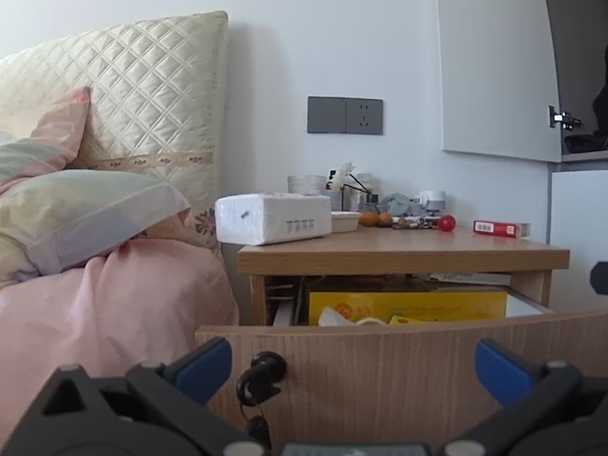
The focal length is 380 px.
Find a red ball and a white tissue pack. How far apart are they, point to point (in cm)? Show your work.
Red ball: pixel (446, 223), depth ≈ 64.2 cm
White tissue pack: pixel (257, 219), depth ≈ 41.5 cm
Difference across the image ≈ 26.8 cm
Depth difference = 64.2 − 41.5 = 22.7 cm
Distance = √(difference across the image² + depth difference²) = √(26.8² + 22.7²) = 35.1 cm
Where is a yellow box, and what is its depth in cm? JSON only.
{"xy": [426, 306], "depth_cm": 46.6}
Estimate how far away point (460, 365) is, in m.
0.24
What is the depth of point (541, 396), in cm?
7.5
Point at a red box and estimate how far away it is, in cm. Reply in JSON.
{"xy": [514, 230], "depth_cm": 55.5}
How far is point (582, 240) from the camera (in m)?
0.79
